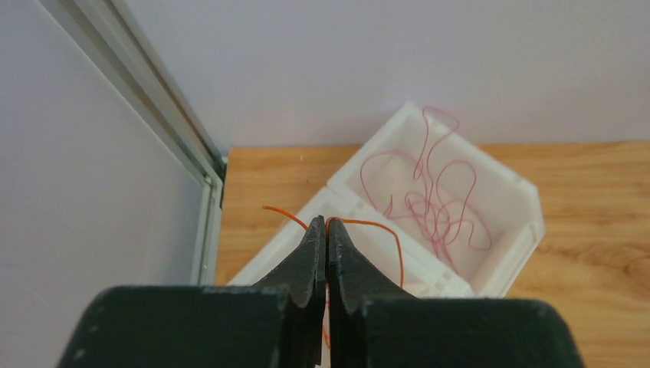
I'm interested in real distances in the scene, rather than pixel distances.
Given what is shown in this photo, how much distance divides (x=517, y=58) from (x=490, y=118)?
0.281ft

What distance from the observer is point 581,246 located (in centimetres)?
34.5

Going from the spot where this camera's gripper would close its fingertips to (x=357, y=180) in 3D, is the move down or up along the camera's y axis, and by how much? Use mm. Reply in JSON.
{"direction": "up", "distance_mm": 23}

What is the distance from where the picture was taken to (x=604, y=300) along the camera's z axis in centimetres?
32.4

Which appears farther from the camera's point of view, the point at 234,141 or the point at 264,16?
the point at 234,141

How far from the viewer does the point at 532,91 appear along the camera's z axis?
0.31m

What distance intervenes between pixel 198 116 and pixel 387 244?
0.759 feet

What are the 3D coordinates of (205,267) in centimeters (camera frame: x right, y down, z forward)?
(-15.0, 9.5, 39.2)

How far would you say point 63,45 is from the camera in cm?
20.7

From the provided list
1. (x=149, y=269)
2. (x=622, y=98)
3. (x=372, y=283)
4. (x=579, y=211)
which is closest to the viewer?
(x=372, y=283)

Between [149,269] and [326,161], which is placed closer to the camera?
[149,269]

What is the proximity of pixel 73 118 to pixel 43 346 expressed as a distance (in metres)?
0.14

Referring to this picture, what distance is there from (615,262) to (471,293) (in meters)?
0.20

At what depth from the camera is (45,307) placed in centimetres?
19.1

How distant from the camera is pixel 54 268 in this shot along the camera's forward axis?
0.20 metres

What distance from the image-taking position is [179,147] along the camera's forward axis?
347 mm

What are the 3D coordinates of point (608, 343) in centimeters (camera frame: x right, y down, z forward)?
(26.2, 14.7, 30.8)

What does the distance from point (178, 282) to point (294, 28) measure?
0.918 feet

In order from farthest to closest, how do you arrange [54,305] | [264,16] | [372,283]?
[264,16] > [54,305] > [372,283]

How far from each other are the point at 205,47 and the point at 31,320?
212 mm

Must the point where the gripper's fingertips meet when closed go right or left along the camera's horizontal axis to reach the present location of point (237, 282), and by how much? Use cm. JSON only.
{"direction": "left", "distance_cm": 7.2}

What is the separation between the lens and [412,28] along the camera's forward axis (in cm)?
24.8

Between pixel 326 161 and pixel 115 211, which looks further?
pixel 326 161

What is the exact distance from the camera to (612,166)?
0.38 metres

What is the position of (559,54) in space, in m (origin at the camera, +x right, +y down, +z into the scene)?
(0.190, -0.110, 0.272)

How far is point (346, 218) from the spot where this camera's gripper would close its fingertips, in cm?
13.2

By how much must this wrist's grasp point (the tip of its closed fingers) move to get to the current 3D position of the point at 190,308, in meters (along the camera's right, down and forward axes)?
(-0.013, -0.005, -0.117)
